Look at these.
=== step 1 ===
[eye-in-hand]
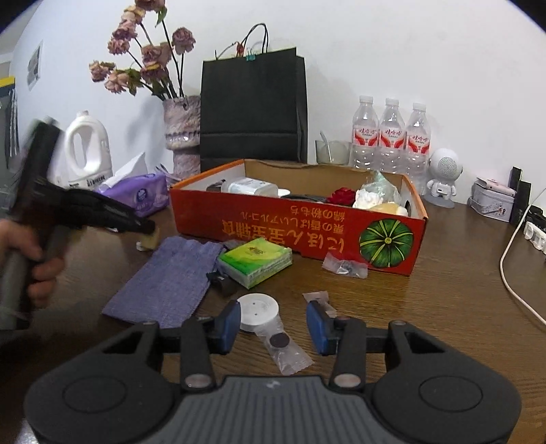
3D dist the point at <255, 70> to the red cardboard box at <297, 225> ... 42 cm
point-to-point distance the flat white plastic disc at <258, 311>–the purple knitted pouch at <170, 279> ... 10 cm
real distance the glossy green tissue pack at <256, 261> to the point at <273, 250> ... 3 cm
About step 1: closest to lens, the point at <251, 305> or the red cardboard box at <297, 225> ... The point at <251, 305>
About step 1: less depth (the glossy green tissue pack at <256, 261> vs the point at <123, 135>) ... The glossy green tissue pack at <256, 261>
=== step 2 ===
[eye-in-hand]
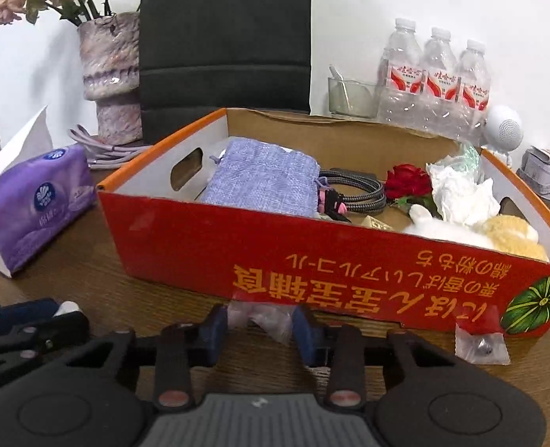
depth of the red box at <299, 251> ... 14 cm
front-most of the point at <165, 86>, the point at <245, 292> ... The point at <245, 292>
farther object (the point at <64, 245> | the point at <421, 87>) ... The point at <421, 87>
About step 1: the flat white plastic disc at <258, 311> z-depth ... 21 cm
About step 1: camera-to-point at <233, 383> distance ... 6 cm
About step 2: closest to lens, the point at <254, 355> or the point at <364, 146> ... The point at <254, 355>
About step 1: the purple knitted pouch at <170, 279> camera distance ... 25 cm
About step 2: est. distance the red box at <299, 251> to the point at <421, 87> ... 38 cm
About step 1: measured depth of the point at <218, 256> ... 26 cm
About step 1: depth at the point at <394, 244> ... 24 cm
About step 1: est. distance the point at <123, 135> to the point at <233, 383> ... 107 cm
